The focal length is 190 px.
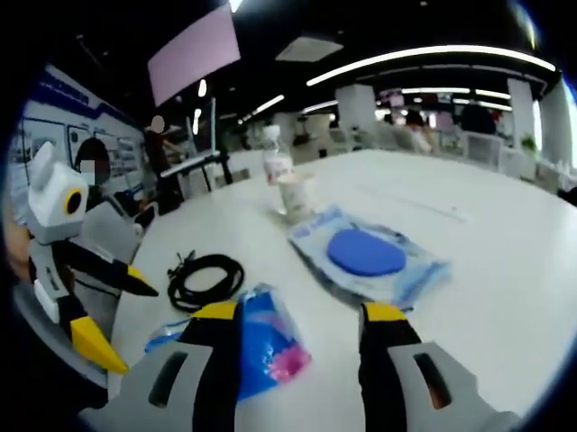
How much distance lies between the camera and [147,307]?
18.3cm

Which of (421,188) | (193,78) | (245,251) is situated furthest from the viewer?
(193,78)

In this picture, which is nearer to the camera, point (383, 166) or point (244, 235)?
point (244, 235)

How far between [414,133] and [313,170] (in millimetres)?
1754

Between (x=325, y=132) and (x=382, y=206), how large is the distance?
16.453 feet

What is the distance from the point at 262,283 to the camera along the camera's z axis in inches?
8.01

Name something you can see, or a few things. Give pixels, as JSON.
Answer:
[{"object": "coiled black cable", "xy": [206, 279]}]

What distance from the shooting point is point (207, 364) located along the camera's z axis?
0.05 meters

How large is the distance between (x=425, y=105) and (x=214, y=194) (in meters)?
3.31

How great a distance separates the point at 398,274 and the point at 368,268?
0.04 meters

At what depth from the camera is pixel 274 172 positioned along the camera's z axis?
1.145ft

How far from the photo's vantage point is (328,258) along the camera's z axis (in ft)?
0.74

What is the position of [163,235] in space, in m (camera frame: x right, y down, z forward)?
(-0.343, 0.040, 0.401)

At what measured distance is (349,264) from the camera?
201mm

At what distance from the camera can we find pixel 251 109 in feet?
15.96

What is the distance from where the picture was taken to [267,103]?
190.43 inches

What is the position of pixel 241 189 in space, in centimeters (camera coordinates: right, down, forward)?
(-19.9, -10.7, 64.7)

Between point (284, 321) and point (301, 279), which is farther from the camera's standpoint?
point (301, 279)
